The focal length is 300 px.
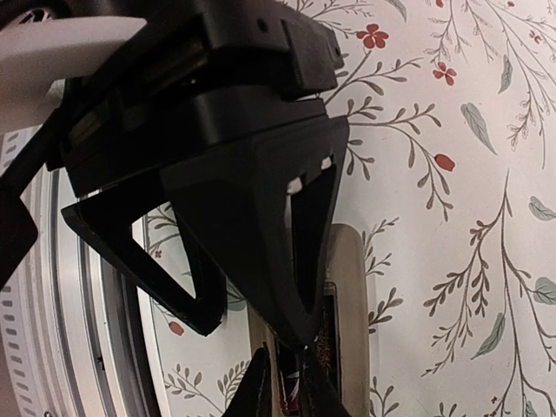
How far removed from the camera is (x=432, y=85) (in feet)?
0.447

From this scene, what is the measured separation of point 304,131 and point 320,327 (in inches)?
3.17

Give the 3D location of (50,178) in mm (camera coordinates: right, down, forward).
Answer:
(-154, -19, 158)

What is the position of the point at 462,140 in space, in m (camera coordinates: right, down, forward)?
(0.094, -0.034, 0.130)

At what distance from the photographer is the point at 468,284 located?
118 mm

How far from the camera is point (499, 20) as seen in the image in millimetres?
138

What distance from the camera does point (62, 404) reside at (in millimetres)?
131

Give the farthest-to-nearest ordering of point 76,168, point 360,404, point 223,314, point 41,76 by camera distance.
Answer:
point 223,314, point 360,404, point 76,168, point 41,76

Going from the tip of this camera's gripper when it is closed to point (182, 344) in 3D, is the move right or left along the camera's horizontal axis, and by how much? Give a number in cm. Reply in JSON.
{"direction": "left", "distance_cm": 4.9}

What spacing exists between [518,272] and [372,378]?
9.1 centimetres

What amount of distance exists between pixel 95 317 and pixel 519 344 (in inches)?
9.20

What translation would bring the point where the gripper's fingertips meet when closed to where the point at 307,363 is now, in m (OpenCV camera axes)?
(0.007, -0.007, -0.016)

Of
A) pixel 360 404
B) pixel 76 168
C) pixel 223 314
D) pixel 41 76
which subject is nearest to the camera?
pixel 41 76

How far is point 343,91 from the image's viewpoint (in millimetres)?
142

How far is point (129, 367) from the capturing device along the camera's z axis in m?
0.144

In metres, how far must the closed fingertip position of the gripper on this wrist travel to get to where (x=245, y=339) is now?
0.040

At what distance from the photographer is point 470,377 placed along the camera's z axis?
109 mm

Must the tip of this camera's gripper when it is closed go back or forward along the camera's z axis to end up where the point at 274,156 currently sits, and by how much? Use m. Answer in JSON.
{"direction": "back", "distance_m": 0.042}

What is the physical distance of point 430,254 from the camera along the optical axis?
12.3cm

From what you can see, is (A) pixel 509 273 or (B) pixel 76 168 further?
(A) pixel 509 273

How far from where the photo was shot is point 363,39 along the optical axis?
146 mm

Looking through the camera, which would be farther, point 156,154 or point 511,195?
point 511,195

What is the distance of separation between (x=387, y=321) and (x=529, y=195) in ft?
0.338

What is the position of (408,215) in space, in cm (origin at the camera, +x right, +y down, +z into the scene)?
(6.0, 0.4, 12.8)

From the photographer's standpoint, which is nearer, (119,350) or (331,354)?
(331,354)

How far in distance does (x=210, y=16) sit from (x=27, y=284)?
0.697ft
